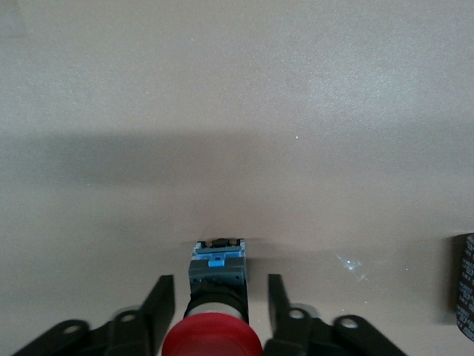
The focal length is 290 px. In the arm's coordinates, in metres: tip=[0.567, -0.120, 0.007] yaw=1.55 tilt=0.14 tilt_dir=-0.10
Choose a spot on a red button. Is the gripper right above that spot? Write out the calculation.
Red button: at (206, 334)
Going straight down, the gripper lands at: (223, 270)
Gap right in the picture ~ 0.000 m
Gap up in the picture ~ 0.018 m (as if seen from straight overhead; perspective puts the point's pixel below the landing spot)
Picture right, in the arm's axes = (cos(yaw), sin(yaw)) = (cos(1.55), sin(1.55)) = (0.021, 1.000)
Picture up, in the arm's axes = (-sin(yaw), cos(yaw)) = (-1.000, 0.021)
Move = gap right * picture right + gap up * picture up = 0.000 * (0.021, 1.000) + 0.018 * (-1.000, 0.021) = (-0.018, 0.000) m
Target = tip + move = (0.567, -0.120) + (-0.018, 0.000) = (0.549, -0.120) m
Distance to move = sqrt((-0.018)**2 + 0.000**2) = 0.018 m
Lined up (within 0.02 m)? 0.018 < 0.02, so yes
